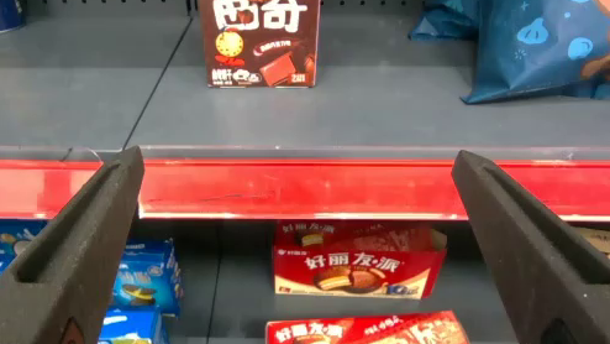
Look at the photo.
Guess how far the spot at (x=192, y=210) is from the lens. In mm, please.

Estimated at 262 millimetres.

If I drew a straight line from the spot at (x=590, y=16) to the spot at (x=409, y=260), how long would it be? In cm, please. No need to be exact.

Straight line: 38 centimetres.

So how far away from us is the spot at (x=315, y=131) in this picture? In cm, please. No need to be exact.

Maybe 28 centimetres.

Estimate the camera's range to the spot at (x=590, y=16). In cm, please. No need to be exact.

Approximately 28 centimetres.

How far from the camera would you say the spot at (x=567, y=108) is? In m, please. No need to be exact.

Around 0.31 metres.

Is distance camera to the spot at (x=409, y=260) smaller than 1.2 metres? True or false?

True

